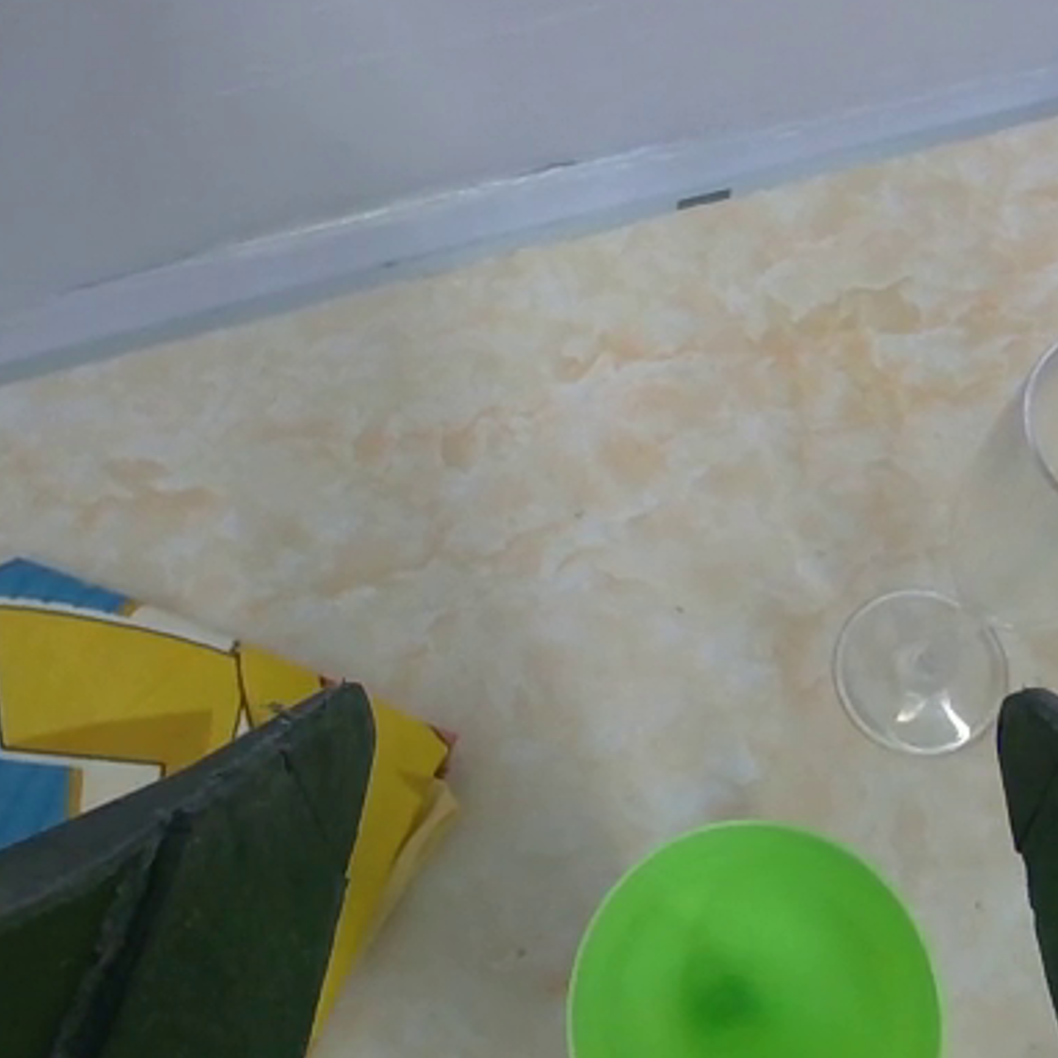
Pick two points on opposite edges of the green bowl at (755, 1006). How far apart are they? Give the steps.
Real span ≈ 8.0 cm
Opposite edges: (570, 1026), (940, 1026)
Span in the image = 940 − 570 = 370 px
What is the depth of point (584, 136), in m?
0.494
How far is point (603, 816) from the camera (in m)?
0.409
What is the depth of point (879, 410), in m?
0.472
